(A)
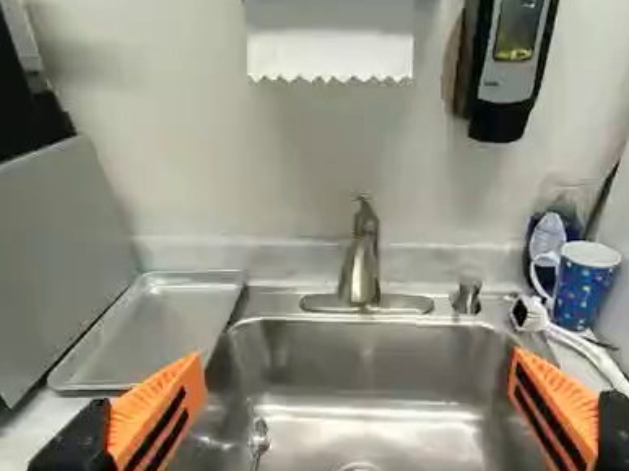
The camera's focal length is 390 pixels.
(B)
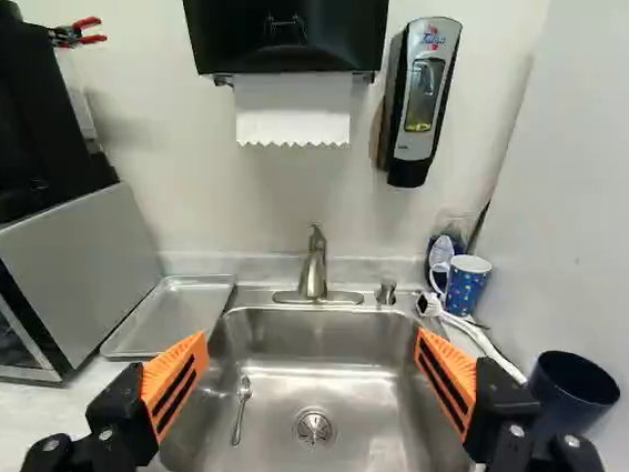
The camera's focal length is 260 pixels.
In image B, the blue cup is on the right.
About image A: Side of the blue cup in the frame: right.
